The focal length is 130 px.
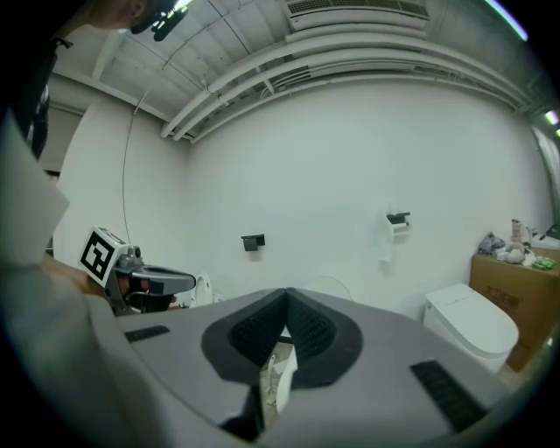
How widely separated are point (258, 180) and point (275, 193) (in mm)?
227

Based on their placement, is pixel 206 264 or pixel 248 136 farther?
pixel 206 264

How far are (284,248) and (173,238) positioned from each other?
1.447 metres

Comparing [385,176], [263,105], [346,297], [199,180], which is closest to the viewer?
[346,297]

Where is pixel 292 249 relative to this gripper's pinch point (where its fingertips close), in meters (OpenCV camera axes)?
(0.076, 0.164, 0.962)

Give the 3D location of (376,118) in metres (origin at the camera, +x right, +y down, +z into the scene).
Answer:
(0.808, -0.919, 0.825)

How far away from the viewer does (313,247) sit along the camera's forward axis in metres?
1.009

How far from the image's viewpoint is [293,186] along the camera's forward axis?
3.531ft

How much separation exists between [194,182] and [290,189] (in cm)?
141.1

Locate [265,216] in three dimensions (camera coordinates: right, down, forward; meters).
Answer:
(-0.166, -0.062, 1.163)

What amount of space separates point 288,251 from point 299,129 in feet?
3.635

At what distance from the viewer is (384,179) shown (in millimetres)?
827

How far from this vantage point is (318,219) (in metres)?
1.002

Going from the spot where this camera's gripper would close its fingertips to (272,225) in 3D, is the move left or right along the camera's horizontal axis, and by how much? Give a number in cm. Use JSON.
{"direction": "left", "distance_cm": 9.4}

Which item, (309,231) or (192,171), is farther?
(192,171)

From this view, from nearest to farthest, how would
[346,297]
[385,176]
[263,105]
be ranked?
[346,297]
[385,176]
[263,105]

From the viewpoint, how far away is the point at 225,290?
1.327 metres

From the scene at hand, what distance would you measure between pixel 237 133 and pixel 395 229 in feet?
5.962

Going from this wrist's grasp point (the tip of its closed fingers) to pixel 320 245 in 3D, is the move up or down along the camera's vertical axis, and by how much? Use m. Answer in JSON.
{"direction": "down", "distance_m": 0.117}

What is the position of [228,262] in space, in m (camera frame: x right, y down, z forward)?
(-0.588, 0.419, 1.307)

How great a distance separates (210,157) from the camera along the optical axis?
148.0 cm

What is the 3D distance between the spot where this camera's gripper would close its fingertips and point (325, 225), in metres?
0.933

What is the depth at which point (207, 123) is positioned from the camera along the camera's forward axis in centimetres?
165.4

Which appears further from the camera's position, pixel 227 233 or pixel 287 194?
pixel 227 233

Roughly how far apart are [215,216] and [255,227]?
1.846ft

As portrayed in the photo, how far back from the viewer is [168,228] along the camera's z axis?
4.392 ft

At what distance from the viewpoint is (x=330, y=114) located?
0.970m
